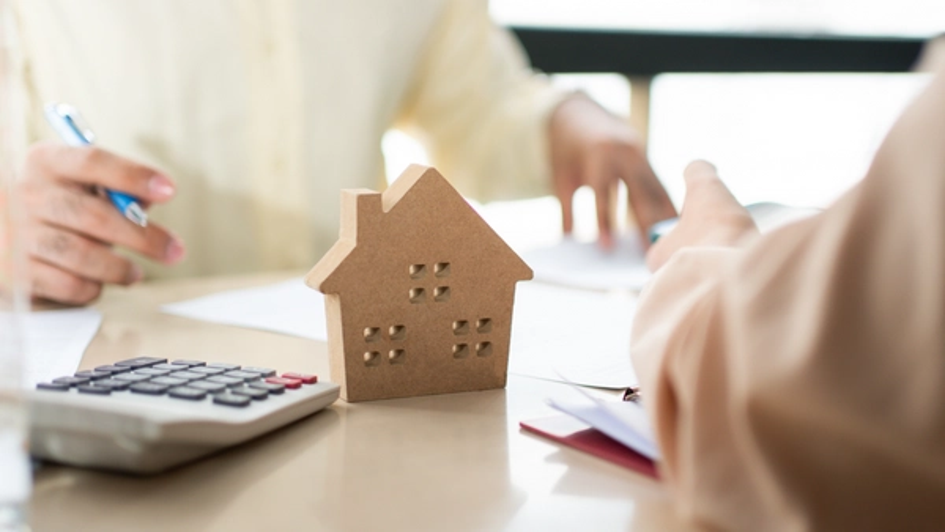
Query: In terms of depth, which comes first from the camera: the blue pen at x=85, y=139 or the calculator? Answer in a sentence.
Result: That's the calculator.
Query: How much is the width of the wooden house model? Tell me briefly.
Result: Approximately 106 mm.
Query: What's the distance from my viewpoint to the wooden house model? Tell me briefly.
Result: 688 mm from the camera.
